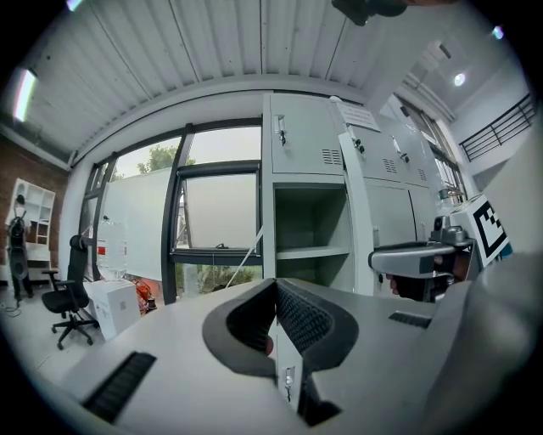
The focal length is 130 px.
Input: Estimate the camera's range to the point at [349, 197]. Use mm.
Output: ~370mm
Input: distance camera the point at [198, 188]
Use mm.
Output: ~1212mm
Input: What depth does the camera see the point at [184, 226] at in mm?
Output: ~1195mm
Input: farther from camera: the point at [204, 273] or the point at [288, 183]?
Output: The point at [204, 273]
